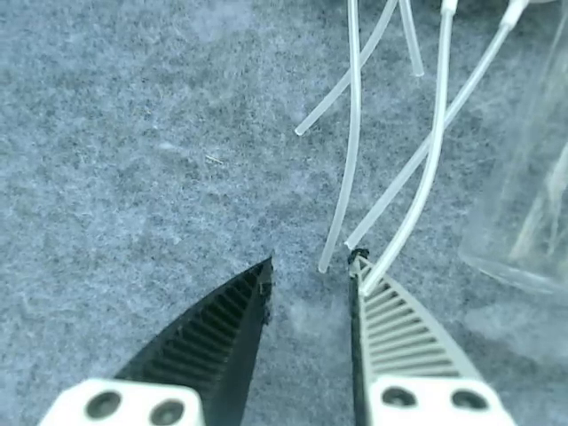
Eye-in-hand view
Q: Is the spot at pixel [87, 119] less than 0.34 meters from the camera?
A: Yes
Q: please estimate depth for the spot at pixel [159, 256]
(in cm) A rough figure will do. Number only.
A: 14
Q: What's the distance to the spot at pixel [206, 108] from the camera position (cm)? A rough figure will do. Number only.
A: 14
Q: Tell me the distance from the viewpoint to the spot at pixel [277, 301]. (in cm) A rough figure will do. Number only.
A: 13
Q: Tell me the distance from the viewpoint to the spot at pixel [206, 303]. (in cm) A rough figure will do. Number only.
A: 11
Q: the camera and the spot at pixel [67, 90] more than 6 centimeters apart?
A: Yes
